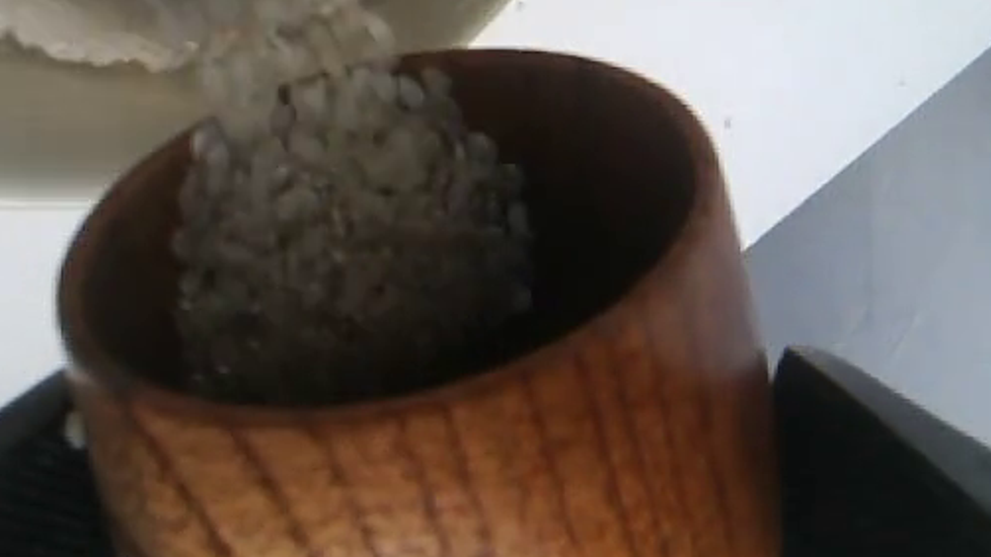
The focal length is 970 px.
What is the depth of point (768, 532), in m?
0.101
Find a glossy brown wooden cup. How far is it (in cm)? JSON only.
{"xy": [458, 504], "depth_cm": 7.5}
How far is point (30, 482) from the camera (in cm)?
9.4
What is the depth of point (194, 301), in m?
0.114
